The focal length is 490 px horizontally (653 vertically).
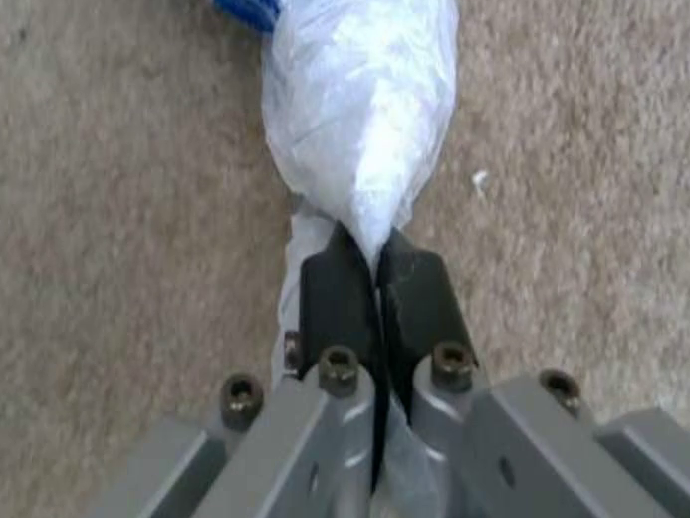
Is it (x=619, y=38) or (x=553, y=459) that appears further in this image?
(x=619, y=38)

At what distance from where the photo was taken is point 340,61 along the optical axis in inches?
4.94

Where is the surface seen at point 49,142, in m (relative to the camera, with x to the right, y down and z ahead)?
(-0.078, -0.023, 0.123)

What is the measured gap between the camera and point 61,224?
0.396ft

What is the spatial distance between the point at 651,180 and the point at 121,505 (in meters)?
0.18

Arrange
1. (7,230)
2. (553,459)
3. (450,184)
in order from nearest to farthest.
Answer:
(553,459)
(7,230)
(450,184)

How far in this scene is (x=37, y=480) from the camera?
10.9 cm

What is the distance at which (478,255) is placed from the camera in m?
0.15

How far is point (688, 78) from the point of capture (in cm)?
19.3

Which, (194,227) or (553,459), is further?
(194,227)

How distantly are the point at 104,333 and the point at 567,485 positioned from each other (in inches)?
4.10

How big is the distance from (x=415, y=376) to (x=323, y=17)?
7.6cm

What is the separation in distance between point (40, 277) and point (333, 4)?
9.2 cm

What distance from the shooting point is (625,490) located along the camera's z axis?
0.07 m

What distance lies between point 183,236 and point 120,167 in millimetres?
22

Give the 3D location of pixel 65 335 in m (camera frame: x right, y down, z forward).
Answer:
(-0.069, 0.014, 0.116)

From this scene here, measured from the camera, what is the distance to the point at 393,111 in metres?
0.12

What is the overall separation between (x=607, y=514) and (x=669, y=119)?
164 mm

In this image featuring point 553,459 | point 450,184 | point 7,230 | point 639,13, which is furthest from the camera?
point 639,13

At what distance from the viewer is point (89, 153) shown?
4.94 inches

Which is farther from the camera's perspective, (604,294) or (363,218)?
(604,294)

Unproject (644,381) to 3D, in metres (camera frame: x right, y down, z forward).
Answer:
(0.095, 0.029, 0.160)

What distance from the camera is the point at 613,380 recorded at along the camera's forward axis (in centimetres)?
15.7
